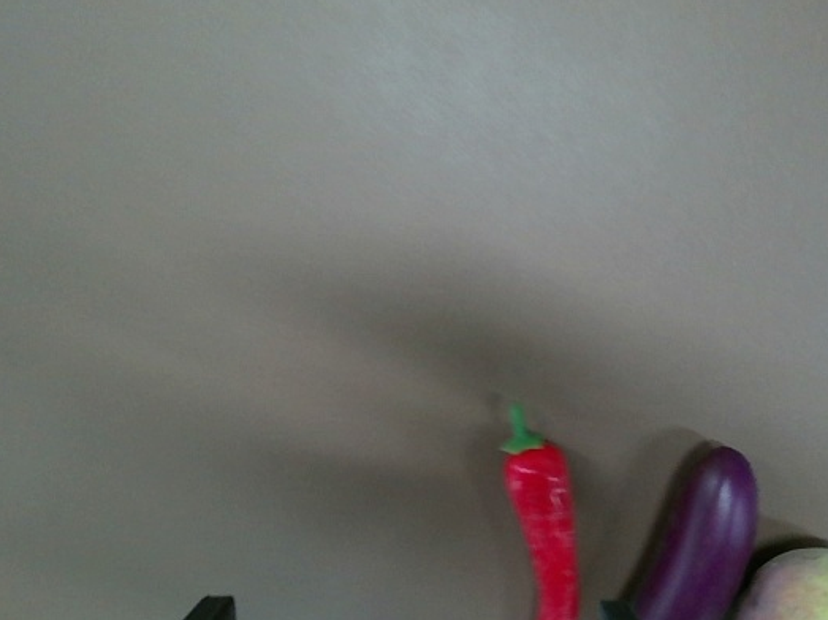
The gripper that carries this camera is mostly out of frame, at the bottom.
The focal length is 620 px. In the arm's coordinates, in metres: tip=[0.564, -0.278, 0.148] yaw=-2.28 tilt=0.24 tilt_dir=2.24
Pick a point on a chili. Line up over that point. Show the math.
Chili: at (542, 571)
Going straight down, the gripper lands at: (449, 411)
Error right in the image ≈ 0.045 m
Error up in the image ≈ -0.077 m
Image right, in the arm's axes = (cos(yaw), sin(yaw)) = (cos(-2.28), sin(-2.28)) = (-0.651, -0.759)
Image up, in the arm's axes = (-sin(yaw), cos(yaw)) = (0.759, -0.651)
Move = error right * image right + error up * image up = 0.045 * (-0.651, -0.759) + (-0.077) * (0.759, -0.651) = (-0.088, 0.016) m
Goal = tip + move = (0.564, -0.278) + (-0.088, 0.016) = (0.476, -0.262) m
Distance to move = sqrt((-0.088)^2 + 0.016^2) = 0.089 m
Already lined up (within 0.02 m)? 0.089 >= 0.02, so no
